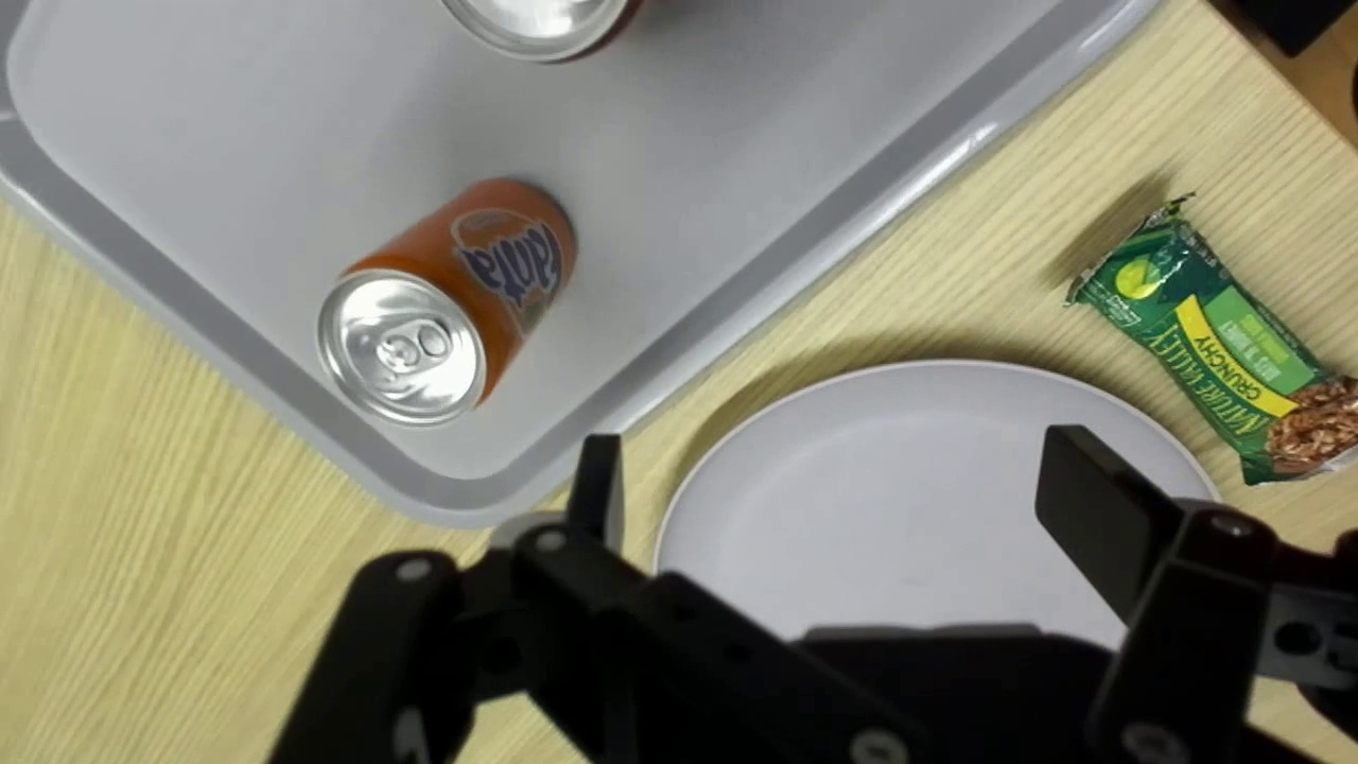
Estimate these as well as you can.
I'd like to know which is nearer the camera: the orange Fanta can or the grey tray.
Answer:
orange Fanta can
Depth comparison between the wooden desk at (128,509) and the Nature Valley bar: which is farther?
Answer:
wooden desk
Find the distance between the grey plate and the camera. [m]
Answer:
0.362
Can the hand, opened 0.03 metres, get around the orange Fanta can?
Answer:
No
